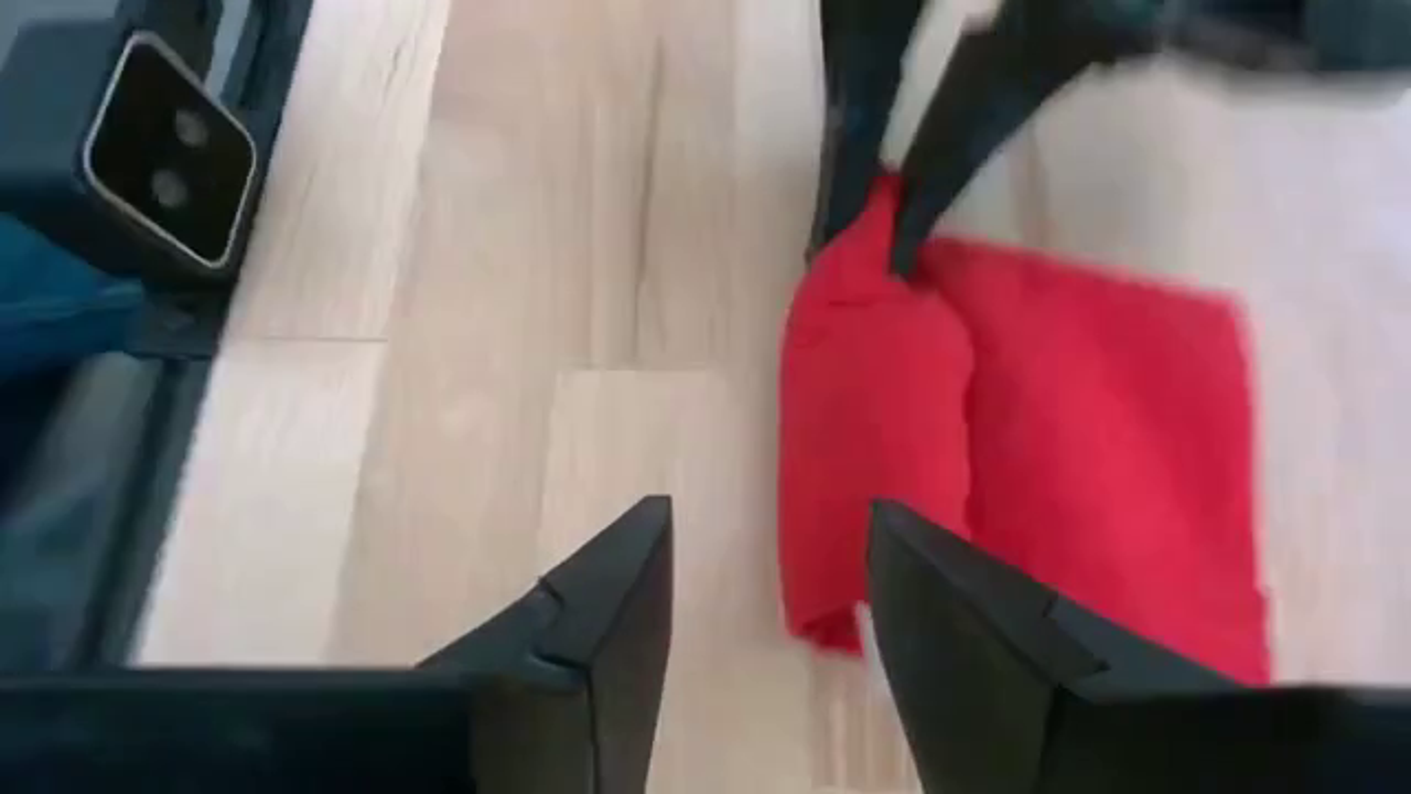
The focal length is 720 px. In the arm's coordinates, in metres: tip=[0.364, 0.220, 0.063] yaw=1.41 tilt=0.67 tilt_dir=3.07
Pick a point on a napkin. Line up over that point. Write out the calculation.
Napkin: pixel (1059, 420)
Going straight down, the gripper lands at: (770, 565)
Offset right in the picture: about 0.079 m
Offset up in the picture: about 0.039 m
Picture right, in the arm's axes = (cos(yaw), sin(yaw)) = (cos(1.41), sin(1.41)) = (0.160, 0.987)
Picture up, in the arm's axes = (-sin(yaw), cos(yaw)) = (-0.987, 0.160)
Move = offset right * picture right + offset up * picture up = 0.079 * (0.160, 0.987) + 0.039 * (-0.987, 0.160) = (-0.026, 0.084) m
Target = tip + move = (0.364, 0.220) + (-0.026, 0.084) = (0.338, 0.304) m
Length of the move = sqrt((-0.026)^2 + 0.084^2) = 0.088 m
Already lined up (within 0.02 m)? 0.088 >= 0.02, so no
